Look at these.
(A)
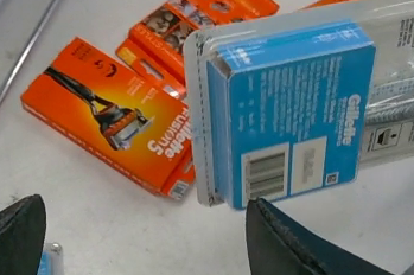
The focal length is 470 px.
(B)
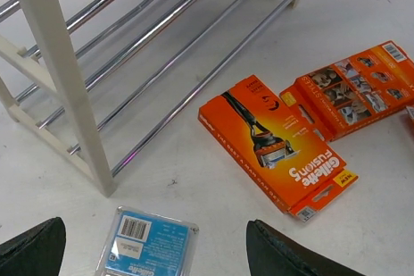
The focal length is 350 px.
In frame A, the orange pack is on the left.
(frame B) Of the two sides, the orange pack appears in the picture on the right.
